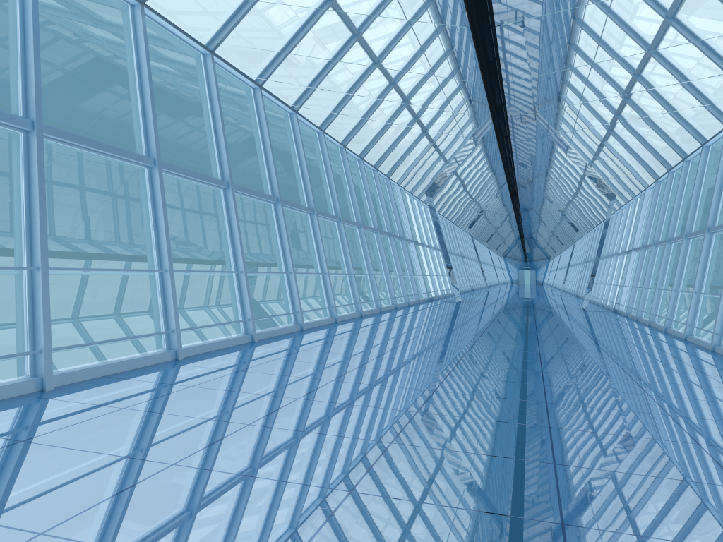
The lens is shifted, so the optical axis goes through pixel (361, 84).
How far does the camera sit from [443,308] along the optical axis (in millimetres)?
19063

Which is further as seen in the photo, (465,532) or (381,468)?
(381,468)

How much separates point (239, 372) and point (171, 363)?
836mm

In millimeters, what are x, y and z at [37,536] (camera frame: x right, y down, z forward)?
(-1279, 1782, 2356)

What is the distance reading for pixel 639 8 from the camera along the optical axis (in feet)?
20.7

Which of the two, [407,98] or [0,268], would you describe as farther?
[407,98]

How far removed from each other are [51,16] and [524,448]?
5540 centimetres

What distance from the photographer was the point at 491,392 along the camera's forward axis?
5711 mm

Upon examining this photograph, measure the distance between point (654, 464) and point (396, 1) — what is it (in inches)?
167

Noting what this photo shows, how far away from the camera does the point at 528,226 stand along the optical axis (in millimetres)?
31253

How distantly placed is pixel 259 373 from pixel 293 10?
13.0 ft

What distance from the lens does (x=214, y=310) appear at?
33324mm

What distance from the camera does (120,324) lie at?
127 ft

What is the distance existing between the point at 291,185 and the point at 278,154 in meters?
2.91

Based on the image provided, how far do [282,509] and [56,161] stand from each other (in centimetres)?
4947

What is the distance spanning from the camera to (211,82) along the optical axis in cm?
1000

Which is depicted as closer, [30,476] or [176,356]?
[30,476]

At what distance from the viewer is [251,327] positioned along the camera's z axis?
8.60 meters

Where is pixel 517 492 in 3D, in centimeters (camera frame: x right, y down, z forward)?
(81, 212, 311)

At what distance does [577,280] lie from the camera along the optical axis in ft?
130

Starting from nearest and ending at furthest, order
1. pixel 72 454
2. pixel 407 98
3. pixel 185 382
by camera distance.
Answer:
pixel 72 454, pixel 185 382, pixel 407 98

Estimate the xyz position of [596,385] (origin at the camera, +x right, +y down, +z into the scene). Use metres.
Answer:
(2.52, 3.22, 6.39)

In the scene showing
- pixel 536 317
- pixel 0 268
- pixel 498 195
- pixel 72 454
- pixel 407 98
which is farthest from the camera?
pixel 498 195
